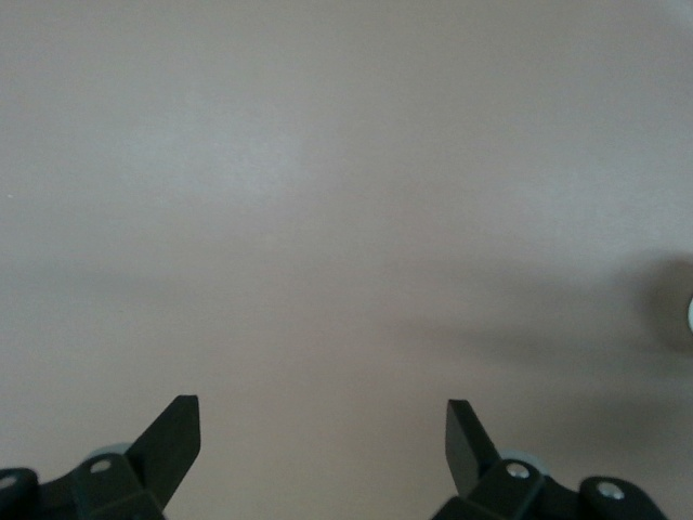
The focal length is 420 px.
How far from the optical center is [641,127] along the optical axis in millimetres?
499

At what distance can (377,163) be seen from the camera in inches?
20.44

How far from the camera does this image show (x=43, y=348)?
0.569 meters

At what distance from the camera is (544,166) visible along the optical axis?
51.0 centimetres

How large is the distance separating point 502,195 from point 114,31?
0.523 m

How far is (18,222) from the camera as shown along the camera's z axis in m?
0.550

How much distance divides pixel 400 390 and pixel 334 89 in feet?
1.283

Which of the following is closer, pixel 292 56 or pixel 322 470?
pixel 292 56

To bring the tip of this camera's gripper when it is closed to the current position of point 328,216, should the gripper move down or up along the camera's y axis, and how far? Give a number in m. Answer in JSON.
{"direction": "up", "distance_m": 0.123}

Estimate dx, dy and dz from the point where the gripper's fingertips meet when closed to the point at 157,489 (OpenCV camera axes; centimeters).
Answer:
(-4.6, 0.3, -4.2)

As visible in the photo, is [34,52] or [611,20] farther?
[34,52]

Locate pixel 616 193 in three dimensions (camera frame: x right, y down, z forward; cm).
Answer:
(32.6, -8.7, 50.9)

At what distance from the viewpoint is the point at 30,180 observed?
543mm

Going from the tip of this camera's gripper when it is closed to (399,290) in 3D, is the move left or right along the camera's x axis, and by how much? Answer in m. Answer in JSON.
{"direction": "right", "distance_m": 0.073}

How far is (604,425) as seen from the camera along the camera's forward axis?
541 mm

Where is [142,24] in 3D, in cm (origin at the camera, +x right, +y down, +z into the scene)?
(-25.6, -29.7, 51.4)

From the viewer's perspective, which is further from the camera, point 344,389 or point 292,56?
point 344,389

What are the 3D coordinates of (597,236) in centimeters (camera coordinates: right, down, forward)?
(30.6, -3.5, 51.6)

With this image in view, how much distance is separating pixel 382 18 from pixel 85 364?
0.593 metres

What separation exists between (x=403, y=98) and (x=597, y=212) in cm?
27.7

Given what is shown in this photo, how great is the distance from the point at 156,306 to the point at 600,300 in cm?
57.3

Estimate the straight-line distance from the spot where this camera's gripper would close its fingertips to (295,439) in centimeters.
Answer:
44.3

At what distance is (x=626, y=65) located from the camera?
1.615ft

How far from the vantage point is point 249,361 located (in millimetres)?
556

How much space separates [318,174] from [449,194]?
16.4 centimetres
